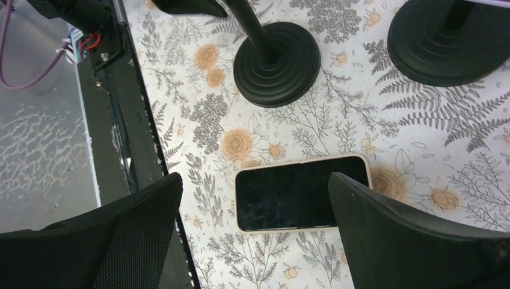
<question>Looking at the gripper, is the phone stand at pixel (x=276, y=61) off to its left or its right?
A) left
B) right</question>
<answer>B</answer>
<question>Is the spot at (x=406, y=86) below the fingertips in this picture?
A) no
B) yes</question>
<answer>A</answer>
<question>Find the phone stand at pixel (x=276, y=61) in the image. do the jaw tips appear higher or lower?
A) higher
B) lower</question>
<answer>B</answer>
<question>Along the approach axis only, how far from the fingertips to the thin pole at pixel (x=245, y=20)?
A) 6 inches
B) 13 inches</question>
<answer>A</answer>
